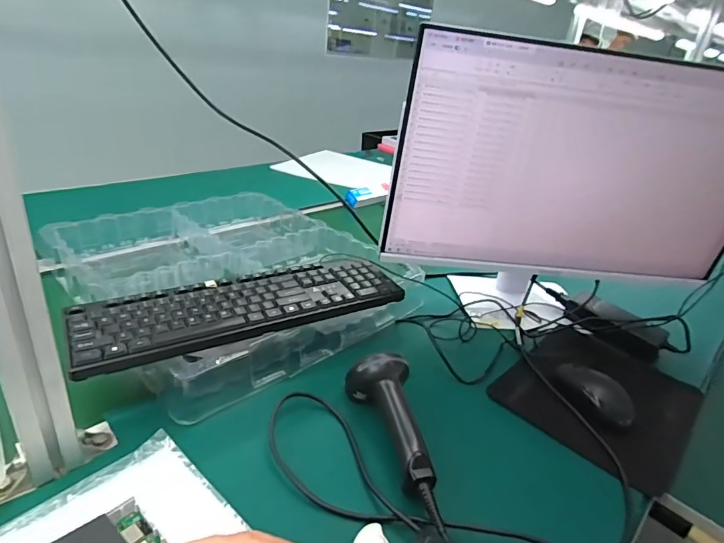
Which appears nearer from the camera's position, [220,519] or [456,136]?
[220,519]

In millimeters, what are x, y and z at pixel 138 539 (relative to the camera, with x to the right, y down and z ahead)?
(-174, 209, 357)

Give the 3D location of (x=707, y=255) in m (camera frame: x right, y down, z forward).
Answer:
(0.548, -0.026, 0.731)

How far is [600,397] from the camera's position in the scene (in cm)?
57.5

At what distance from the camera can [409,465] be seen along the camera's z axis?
1.421 feet

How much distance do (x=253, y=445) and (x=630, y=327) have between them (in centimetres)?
60.2

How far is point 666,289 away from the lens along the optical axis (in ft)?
2.590

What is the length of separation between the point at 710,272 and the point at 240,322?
29.44 inches

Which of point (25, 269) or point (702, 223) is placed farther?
point (702, 223)

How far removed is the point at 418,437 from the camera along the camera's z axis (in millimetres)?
457

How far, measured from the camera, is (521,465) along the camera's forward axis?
1.776ft

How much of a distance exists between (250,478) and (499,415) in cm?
30.6

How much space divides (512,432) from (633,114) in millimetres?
526

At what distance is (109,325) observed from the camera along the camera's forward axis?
0.497m

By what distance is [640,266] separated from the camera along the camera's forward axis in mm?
854

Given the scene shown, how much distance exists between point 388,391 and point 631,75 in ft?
1.585

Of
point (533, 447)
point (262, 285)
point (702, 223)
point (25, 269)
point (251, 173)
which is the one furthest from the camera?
point (251, 173)

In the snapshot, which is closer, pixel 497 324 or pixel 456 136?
pixel 456 136

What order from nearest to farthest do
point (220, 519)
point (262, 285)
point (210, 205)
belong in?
point (220, 519) < point (262, 285) < point (210, 205)

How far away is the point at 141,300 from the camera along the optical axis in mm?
546

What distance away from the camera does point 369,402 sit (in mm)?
540

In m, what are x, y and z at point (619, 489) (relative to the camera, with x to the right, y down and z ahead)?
(0.270, 0.229, 0.483)

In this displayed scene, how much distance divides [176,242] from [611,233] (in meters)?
0.817
